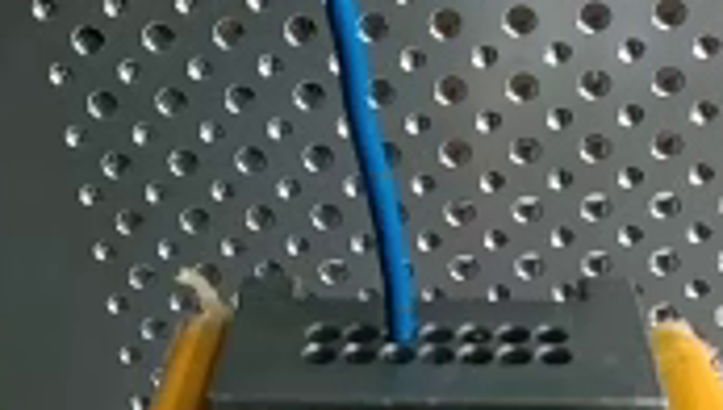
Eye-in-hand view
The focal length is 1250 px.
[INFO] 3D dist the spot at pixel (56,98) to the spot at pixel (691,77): 18.0 centimeters
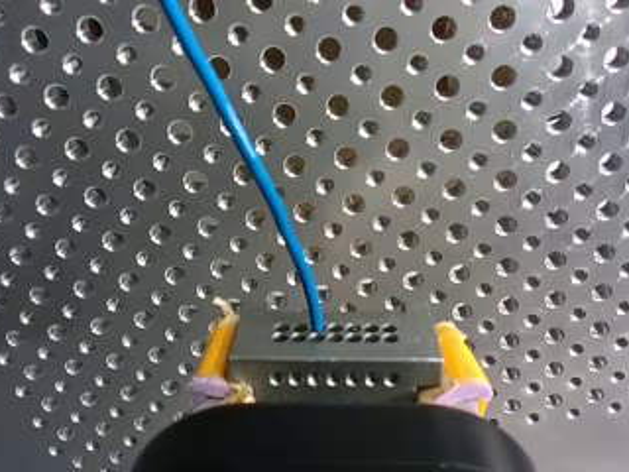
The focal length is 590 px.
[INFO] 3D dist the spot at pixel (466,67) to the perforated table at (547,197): 6.3 centimeters
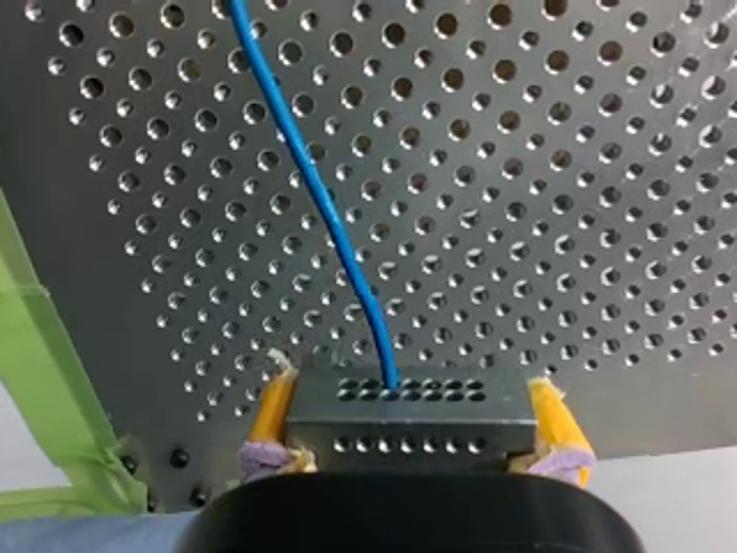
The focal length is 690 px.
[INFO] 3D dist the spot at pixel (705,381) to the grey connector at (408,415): 28.4 centimeters
